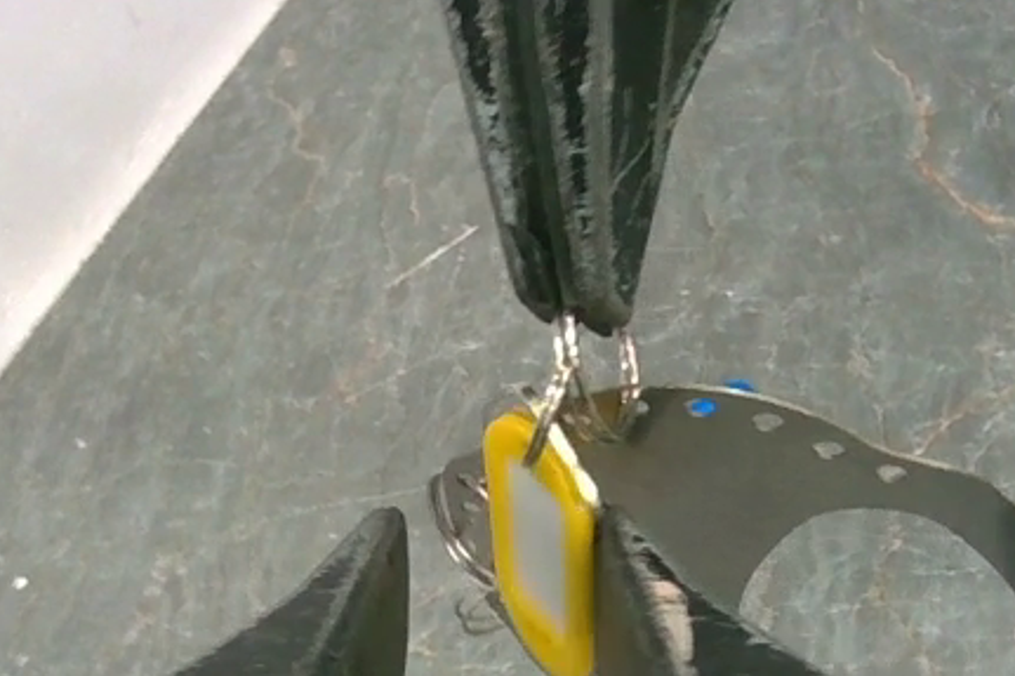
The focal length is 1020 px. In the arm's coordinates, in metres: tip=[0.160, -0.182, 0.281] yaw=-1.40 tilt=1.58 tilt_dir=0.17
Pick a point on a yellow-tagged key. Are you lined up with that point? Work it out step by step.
Yellow-tagged key: pixel (540, 498)
Spot straight below the gripper: (497, 528)
Offset right in the picture ~ 0.009 m
Offset up in the picture ~ -0.002 m
Picture right, in the arm's axes = (cos(yaw), sin(yaw)) = (cos(-1.40), sin(-1.40)) = (0.170, -0.985)
Picture up, in the arm's axes = (-sin(yaw), cos(yaw)) = (0.985, 0.170)
Move = offset right * picture right + offset up * picture up = 0.009 * (0.170, -0.985) + (-0.002) * (0.985, 0.170) = (0.000, -0.009) m
Goal = tip + move = (0.160, -0.182) + (0.000, -0.009) = (0.160, -0.191) m
Distance to move = sqrt(0.000**2 + (-0.009)**2) = 0.009 m
Lined up (within 0.02 m)? 0.009 < 0.02, so yes
